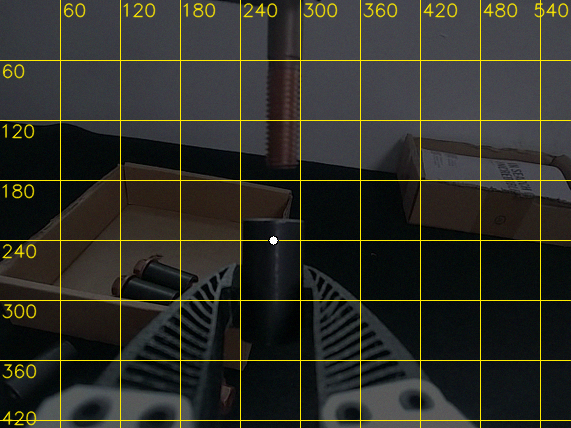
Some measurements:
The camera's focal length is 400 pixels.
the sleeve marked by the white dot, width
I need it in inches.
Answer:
0.7 in
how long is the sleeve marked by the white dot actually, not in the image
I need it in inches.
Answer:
1.5 in
